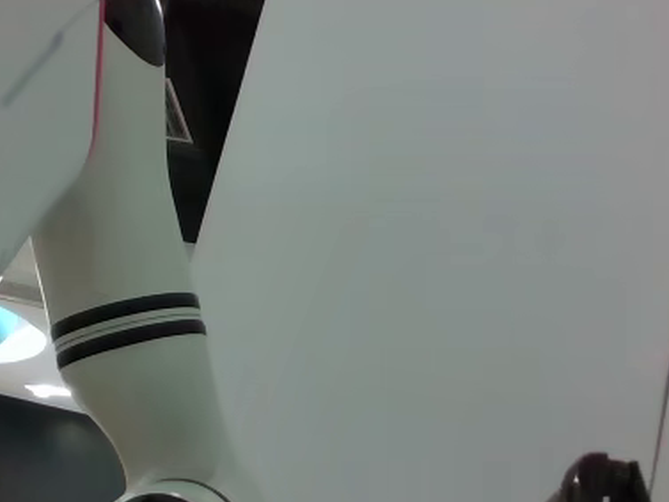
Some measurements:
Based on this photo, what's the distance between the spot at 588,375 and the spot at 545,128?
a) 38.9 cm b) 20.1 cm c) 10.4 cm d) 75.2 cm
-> b
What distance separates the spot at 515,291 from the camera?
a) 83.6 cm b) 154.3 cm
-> a
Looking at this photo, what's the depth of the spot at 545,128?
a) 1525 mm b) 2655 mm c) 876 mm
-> c
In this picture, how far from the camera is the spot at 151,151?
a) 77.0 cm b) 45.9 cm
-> b
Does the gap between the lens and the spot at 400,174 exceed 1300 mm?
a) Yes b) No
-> b
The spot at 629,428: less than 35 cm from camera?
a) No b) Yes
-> a
